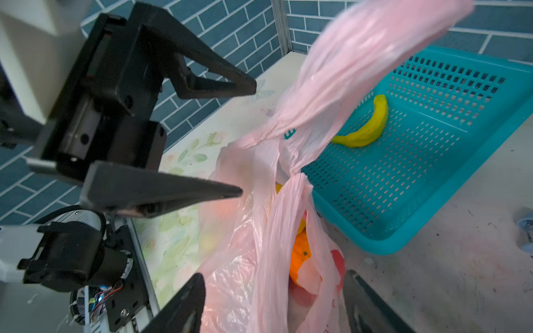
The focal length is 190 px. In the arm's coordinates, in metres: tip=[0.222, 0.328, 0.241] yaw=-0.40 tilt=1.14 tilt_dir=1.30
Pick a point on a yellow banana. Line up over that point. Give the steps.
Yellow banana: at (363, 136)
Going straight down, the gripper lands at: (312, 311)
Error right in the image ≈ 0.140 m
Error up in the image ≈ 0.260 m
Image right, in the arm's axes = (cos(yaw), sin(yaw)) = (cos(-0.40), sin(-0.40)) = (0.921, -0.389)
Image up, in the arm's axes = (-sin(yaw), cos(yaw)) = (0.389, 0.921)
Move = error right × image right + error up × image up = 0.140 × (0.921, -0.389) + 0.260 × (0.389, 0.921) = (0.230, 0.185) m
Target = tip + move = (0.222, 0.328) + (0.230, 0.185) = (0.452, 0.513) m
Length of the move = √(0.230² + 0.185²) = 0.295 m
Lined up before the move (within 0.02 m)? 0.295 ≥ 0.02, so no
